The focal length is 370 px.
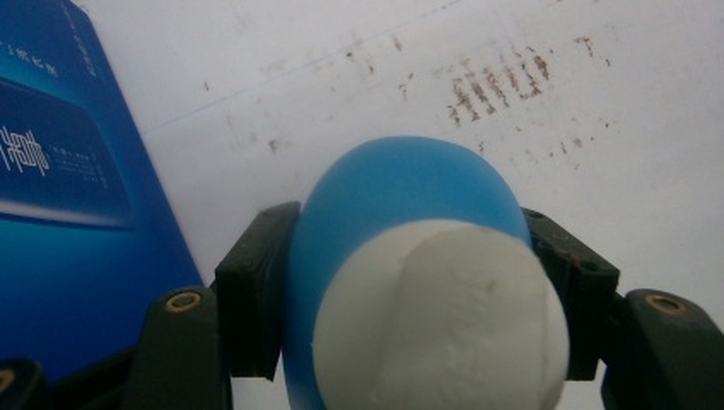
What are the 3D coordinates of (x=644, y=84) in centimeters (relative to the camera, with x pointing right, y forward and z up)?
(18.3, 23.9, 7.9)

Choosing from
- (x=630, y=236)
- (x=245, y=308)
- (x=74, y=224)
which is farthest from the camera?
(x=630, y=236)

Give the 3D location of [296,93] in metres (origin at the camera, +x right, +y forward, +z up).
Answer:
(-0.042, 0.238, 0.072)

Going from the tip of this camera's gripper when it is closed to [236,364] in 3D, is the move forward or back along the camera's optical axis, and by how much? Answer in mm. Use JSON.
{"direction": "back", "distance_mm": 39}

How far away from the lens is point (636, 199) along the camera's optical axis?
0.775ft

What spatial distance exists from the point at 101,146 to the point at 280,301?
0.164 metres

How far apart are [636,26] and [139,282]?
1.083ft

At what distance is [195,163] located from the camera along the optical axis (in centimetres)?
23.6

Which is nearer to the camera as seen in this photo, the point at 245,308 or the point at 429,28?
the point at 245,308

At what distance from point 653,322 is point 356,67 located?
214mm

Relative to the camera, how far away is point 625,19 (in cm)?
24.0

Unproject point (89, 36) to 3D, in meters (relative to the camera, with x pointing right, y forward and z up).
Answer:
(-0.170, 0.229, 0.105)

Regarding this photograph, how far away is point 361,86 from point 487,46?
0.283ft

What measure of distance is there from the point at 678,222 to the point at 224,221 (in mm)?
290

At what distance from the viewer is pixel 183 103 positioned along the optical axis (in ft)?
0.778

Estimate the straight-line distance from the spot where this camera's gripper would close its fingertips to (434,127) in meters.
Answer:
0.141

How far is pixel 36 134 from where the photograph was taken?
14.8cm

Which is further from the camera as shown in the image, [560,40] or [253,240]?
[560,40]

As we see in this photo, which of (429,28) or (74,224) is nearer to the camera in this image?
(74,224)

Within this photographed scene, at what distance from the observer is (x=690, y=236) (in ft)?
0.772

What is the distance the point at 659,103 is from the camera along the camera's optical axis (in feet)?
0.782

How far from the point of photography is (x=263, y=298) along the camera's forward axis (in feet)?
0.245

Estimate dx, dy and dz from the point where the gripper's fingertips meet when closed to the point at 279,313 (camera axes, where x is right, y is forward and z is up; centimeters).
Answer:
(-2.8, -3.2, -1.6)

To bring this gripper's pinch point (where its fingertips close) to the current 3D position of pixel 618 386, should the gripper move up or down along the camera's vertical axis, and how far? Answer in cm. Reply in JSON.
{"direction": "down", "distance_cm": 2.6}

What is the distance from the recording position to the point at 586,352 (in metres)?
0.077

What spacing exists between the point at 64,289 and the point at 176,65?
16.1cm

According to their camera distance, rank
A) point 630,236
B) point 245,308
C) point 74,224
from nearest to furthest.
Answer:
point 245,308 < point 74,224 < point 630,236
